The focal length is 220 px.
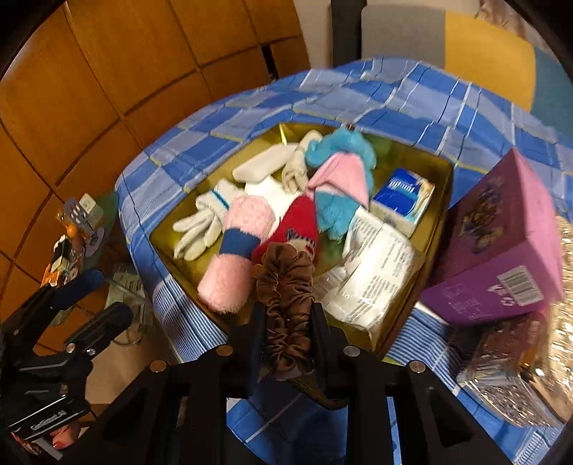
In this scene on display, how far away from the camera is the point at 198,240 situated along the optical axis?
245 millimetres

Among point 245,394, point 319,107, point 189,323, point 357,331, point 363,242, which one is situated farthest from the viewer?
point 319,107

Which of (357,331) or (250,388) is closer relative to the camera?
(250,388)

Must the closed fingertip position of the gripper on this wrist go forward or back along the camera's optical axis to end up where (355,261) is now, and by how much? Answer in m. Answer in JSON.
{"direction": "forward", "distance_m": 0.039}

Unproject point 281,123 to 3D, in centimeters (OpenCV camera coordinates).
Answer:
(-0.6, -20.7, 31.8)

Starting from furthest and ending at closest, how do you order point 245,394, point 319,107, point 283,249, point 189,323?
point 319,107 → point 189,323 → point 283,249 → point 245,394

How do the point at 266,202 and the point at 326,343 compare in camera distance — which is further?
the point at 266,202

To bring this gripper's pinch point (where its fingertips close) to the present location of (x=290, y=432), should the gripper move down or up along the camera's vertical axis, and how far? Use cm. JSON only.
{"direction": "down", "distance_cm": 11.9}

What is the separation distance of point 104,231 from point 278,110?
514 millimetres

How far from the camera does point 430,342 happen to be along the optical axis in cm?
14.4

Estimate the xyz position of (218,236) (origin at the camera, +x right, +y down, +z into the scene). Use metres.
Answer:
(-0.084, -0.017, 0.272)

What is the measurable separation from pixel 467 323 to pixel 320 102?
1.688ft

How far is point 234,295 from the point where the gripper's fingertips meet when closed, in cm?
7.5

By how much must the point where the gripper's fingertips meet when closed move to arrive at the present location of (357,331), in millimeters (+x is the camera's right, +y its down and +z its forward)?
(55, 27, 26)

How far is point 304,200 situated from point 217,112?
612 mm

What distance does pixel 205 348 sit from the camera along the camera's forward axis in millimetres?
198

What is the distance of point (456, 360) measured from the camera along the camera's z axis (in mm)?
130

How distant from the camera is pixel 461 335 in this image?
5.40 inches

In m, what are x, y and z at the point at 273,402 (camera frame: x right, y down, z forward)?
(-0.010, 0.132, 0.157)

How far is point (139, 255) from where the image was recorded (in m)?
0.315

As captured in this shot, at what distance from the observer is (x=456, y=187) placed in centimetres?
23.1

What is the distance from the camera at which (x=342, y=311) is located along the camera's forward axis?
0.157 metres

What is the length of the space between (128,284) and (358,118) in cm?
88.3

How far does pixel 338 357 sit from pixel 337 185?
171mm

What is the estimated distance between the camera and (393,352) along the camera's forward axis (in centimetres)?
15.3

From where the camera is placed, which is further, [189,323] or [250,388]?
[189,323]

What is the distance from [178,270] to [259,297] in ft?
0.500
